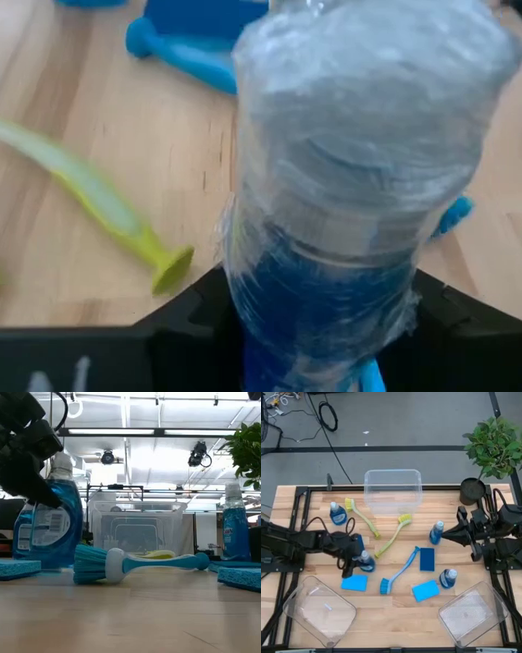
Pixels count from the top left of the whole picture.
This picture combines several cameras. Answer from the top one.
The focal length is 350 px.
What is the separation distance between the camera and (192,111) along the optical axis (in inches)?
10.14

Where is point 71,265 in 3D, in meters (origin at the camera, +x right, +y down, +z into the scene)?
(-0.099, 0.036, 0.188)

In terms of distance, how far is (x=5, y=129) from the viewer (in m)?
0.211

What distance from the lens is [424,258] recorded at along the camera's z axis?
21.0 centimetres

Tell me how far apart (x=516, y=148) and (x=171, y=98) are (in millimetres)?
275

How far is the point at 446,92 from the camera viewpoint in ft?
0.156

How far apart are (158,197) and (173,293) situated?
0.199 ft

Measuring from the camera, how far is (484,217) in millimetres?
232

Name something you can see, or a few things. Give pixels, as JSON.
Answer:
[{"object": "film-wrapped cap", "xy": [363, 98]}]

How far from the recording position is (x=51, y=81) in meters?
0.261

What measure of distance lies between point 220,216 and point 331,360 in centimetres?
14.7

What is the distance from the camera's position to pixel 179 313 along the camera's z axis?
6.4 cm

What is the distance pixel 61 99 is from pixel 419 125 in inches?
10.47

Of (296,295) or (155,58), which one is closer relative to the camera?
(296,295)

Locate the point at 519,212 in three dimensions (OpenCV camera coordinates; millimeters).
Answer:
(182, 12, 237)

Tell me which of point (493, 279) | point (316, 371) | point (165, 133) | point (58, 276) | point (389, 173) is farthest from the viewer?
point (165, 133)

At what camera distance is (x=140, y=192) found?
0.216m
